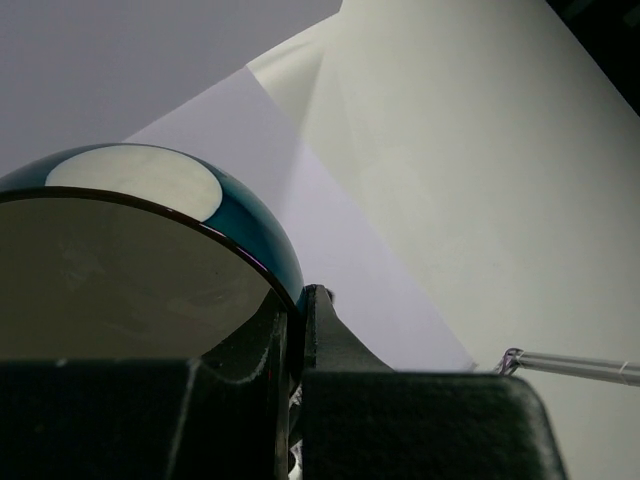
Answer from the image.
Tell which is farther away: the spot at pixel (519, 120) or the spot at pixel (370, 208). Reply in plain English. The spot at pixel (519, 120) is more distant.
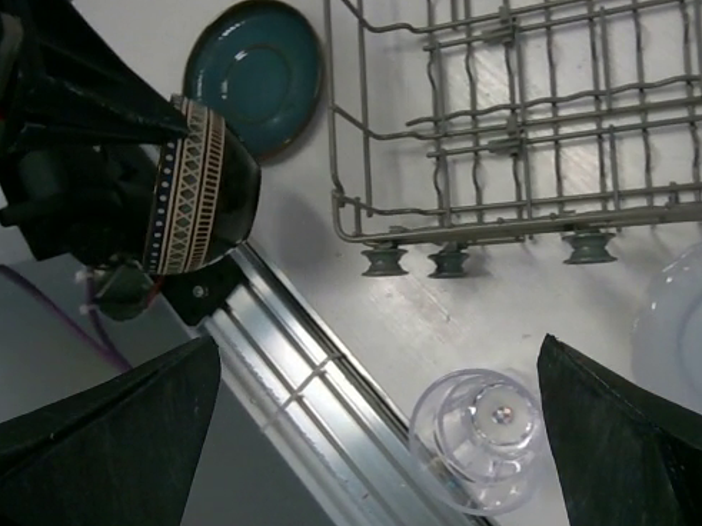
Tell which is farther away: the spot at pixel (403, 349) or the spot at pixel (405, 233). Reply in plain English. The spot at pixel (403, 349) is more distant.
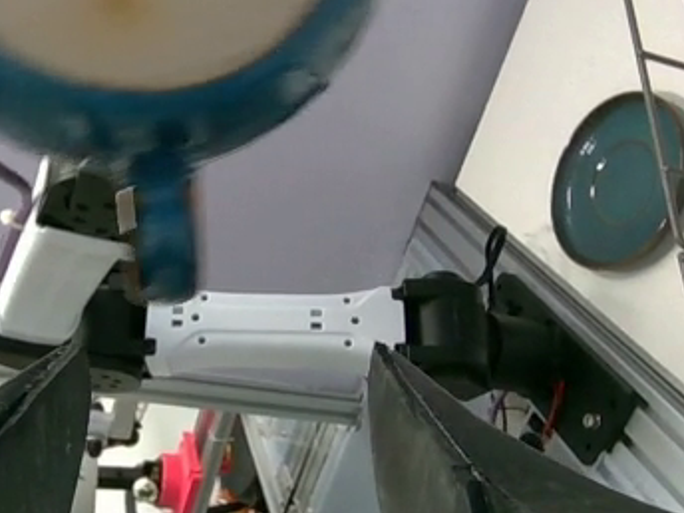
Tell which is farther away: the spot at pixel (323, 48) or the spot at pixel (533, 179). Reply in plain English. The spot at pixel (533, 179) is more distant.
